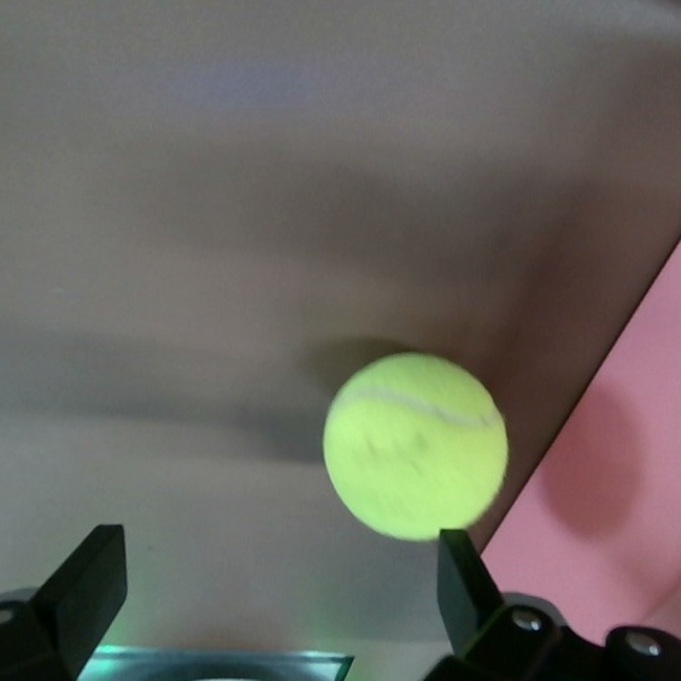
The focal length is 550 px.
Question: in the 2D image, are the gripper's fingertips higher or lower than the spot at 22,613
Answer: Higher.

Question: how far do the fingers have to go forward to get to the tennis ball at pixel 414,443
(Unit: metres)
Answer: Approx. 0.021 m.

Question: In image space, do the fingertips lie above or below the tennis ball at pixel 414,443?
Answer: Below.

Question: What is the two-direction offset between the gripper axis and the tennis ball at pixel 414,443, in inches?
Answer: 1.6 in right, 0.9 in up.

